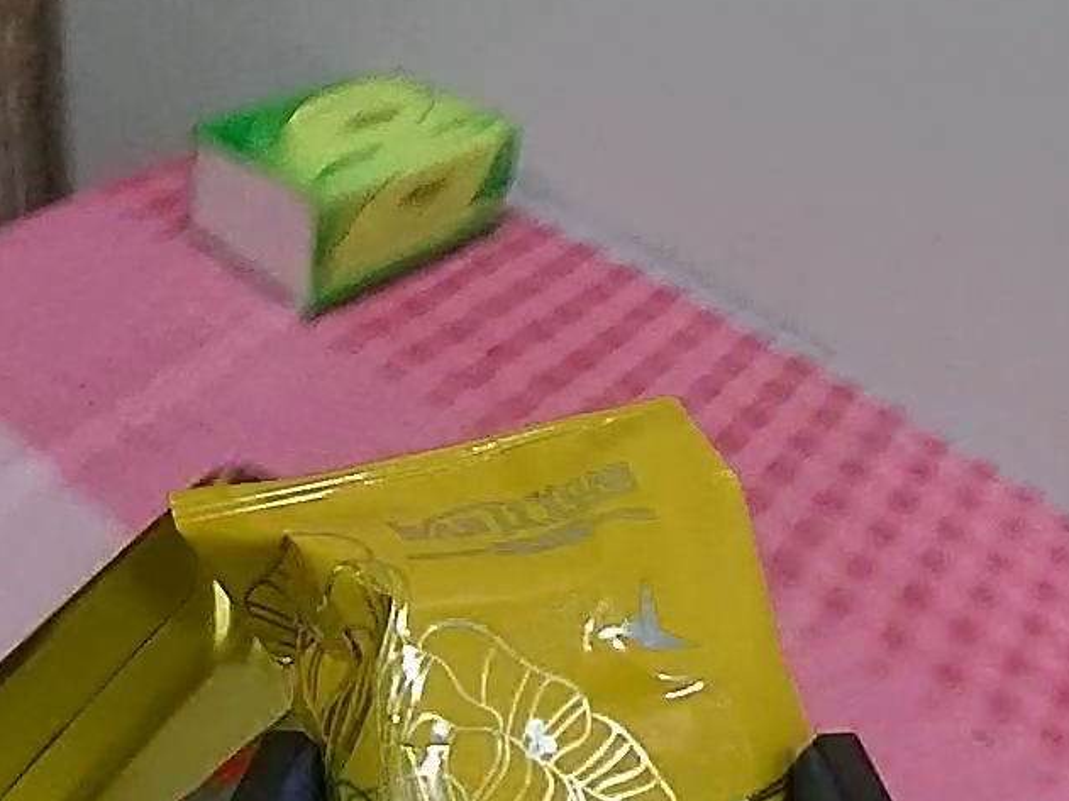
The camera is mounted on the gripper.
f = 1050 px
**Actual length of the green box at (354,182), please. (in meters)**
0.159 m.

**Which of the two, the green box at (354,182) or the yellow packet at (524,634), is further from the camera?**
The green box sits farther back.

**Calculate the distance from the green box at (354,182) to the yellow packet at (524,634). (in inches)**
Close to 14.1 in.

